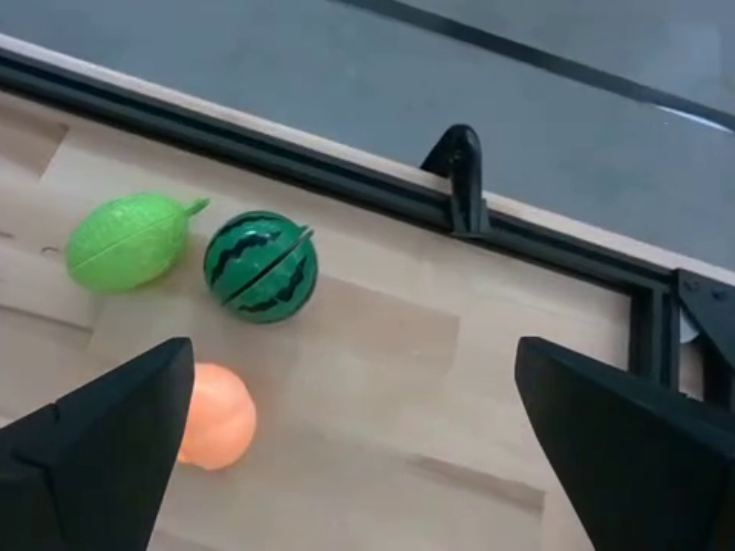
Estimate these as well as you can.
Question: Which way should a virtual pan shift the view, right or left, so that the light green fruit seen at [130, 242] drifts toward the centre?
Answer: left

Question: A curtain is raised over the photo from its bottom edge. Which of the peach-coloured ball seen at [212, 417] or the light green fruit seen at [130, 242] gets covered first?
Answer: the peach-coloured ball

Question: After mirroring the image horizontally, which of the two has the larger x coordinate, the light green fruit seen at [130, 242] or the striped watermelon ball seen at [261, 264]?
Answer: the light green fruit

